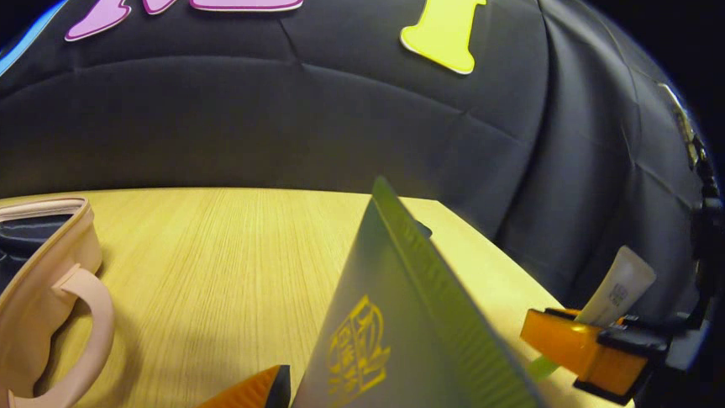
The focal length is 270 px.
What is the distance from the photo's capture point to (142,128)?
28.0cm

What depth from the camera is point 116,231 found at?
22.7 centimetres

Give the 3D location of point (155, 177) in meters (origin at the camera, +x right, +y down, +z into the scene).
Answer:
(-0.324, -0.065, 0.338)

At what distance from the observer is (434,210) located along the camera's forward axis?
473 mm

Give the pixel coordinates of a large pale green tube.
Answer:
(407,376)

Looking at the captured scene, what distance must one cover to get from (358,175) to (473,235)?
0.22 m

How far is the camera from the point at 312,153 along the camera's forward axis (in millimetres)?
394

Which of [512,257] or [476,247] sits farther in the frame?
[512,257]

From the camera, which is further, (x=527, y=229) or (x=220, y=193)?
(x=527, y=229)

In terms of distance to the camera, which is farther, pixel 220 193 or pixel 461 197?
pixel 461 197

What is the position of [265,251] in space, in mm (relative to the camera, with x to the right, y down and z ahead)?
(-101, 55, 263)

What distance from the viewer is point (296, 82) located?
1.073 feet

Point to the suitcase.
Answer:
[13,299]

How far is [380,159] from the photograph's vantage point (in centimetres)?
43.7

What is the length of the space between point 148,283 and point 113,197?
0.26m

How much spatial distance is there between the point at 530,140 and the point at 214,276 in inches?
25.78

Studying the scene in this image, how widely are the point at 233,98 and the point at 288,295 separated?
299mm

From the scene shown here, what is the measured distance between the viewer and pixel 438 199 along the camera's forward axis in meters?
0.53

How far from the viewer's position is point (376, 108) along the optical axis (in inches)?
15.03
